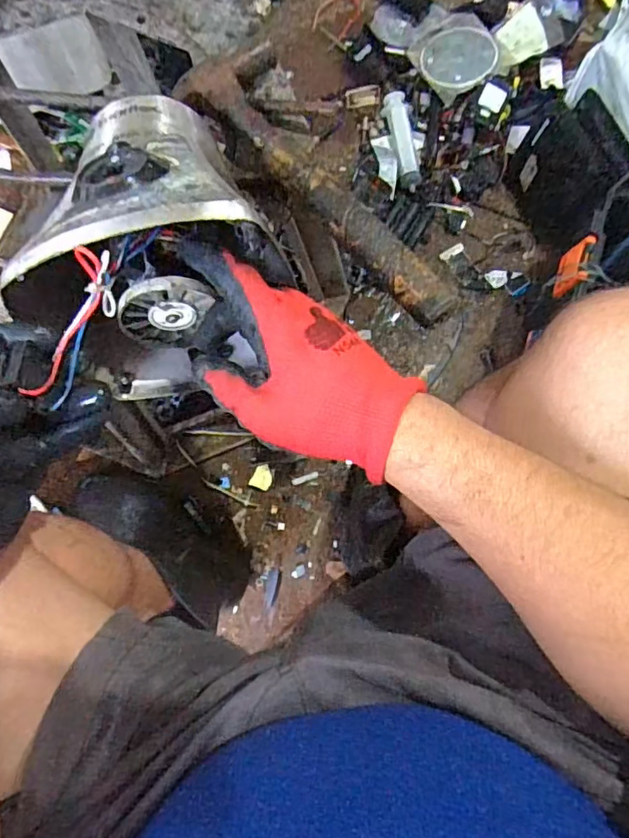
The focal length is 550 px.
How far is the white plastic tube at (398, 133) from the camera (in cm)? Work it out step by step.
Edge pixels: (390, 92), (414, 187)
Physical size ≈ 15.0 cm
Size in pixels = √((414 − 390)² + (187 − 92)²) = 98 px
Distance = focal length × physical size / size in pixels = 550 × 15.0 / 98 = 84.2 cm
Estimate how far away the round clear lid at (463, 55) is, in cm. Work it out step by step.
Edge pixels: (419, 59), (498, 59)
Physical size ≈ 12.1 cm
Size in pixels = 498 − 419 = 79 px
Distance = focal length × physical size / size in pixels = 550 × 12.1 / 79 = 84.2 cm
